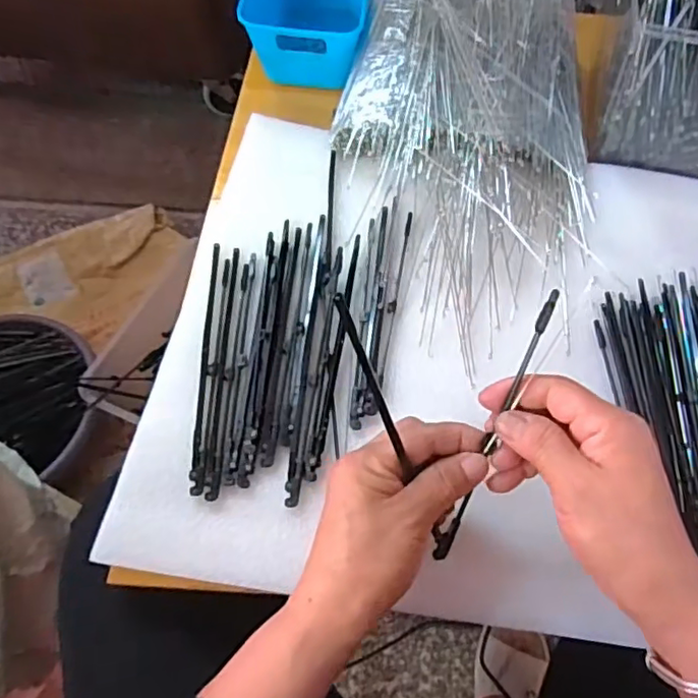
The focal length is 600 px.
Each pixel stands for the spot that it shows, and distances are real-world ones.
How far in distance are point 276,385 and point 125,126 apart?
0.994m

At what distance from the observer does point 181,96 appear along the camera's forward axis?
1207mm

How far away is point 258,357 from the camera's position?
0.428 meters

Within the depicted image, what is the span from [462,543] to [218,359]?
0.671 ft

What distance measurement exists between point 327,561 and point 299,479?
0.311 ft

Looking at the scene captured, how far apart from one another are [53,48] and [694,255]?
3.984ft

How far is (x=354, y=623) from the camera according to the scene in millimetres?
284

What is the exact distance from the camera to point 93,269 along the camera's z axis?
3.543 ft

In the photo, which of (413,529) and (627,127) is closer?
(413,529)

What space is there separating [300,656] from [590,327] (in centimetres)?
29.9

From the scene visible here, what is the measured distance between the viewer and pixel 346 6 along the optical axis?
2.007ft

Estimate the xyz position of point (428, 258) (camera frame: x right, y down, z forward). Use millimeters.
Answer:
(62, -68, 456)

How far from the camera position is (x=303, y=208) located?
48.8 cm

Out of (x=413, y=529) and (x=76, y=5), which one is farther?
(x=76, y=5)

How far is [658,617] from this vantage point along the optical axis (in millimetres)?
253

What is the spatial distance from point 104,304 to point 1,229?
0.264m

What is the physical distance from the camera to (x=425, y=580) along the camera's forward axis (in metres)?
0.360

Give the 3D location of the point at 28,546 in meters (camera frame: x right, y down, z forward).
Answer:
(-0.243, 0.153, 0.492)

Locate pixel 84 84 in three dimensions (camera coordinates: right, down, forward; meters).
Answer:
(-0.513, -0.518, 1.265)

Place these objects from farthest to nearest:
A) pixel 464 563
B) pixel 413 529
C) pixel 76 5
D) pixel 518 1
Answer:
pixel 76 5 > pixel 518 1 > pixel 464 563 > pixel 413 529

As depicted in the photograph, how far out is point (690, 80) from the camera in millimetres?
446

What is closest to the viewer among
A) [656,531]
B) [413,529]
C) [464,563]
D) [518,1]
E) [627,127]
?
[656,531]

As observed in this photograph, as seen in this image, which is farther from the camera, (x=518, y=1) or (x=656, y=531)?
(x=518, y=1)
